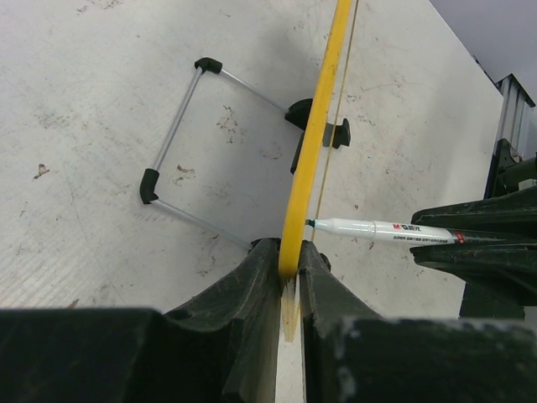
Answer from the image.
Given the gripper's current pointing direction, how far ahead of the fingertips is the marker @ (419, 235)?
About 1.9 cm

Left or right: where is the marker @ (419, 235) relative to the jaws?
Right

